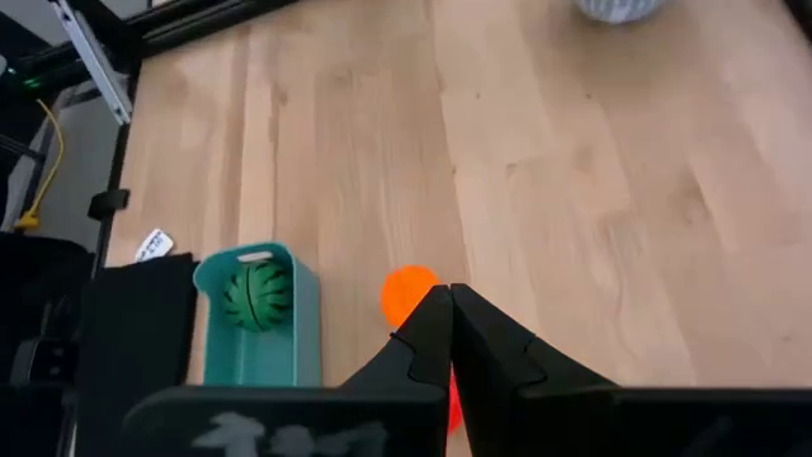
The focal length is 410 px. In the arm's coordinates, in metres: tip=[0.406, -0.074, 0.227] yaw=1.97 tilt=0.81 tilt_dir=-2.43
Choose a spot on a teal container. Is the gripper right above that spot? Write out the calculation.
Teal container: at (267, 359)
Spot straight below the gripper: (514, 368)
Error right in the picture: about -0.216 m
Error up in the picture: about 0.012 m
Picture right, in the arm's axes = (cos(yaw), sin(yaw)) = (cos(1.97), sin(1.97)) = (-0.389, 0.921)
Picture up, in the arm's axes = (-sin(yaw), cos(yaw)) = (-0.921, -0.389)
Move = error right * picture right + error up * picture up = -0.216 * (-0.389, 0.921) + 0.012 * (-0.921, -0.389) = (0.073, -0.204) m
New position = tip + move = (0.406, -0.074) + (0.073, -0.204) = (0.479, -0.278) m
Length of the move = sqrt(0.073^2 + (-0.204)^2) = 0.217 m
Lined up (within 0.02 m)? 0.217 >= 0.02, so no
